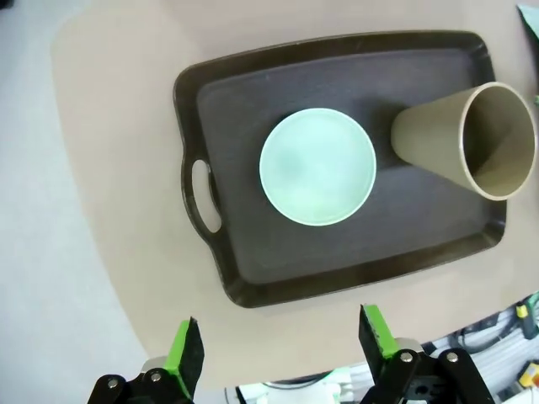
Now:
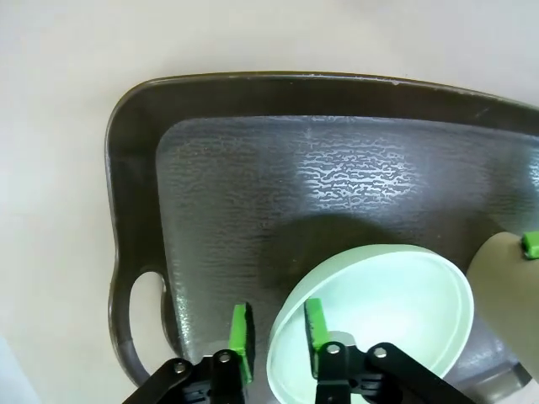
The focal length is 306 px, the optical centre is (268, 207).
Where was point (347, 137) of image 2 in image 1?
[289, 75]
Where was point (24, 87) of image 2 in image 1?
[115, 83]
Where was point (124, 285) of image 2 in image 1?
[189, 163]
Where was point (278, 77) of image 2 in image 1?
[244, 54]
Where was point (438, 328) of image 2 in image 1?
[361, 162]
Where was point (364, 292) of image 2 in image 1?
[313, 149]
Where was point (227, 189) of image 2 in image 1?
[234, 111]
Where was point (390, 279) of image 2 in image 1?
[325, 139]
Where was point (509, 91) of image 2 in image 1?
[386, 28]
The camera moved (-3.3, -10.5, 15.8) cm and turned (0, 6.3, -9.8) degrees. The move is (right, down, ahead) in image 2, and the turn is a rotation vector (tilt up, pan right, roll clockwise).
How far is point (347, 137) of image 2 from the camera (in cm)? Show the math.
Same point in image 1: (289, 75)
Lens distortion: too large to triangulate
Depth ≈ 16.0 cm
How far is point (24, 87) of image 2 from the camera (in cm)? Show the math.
Same point in image 1: (115, 83)
Lens distortion: too large to triangulate
Depth ≈ 14.3 cm
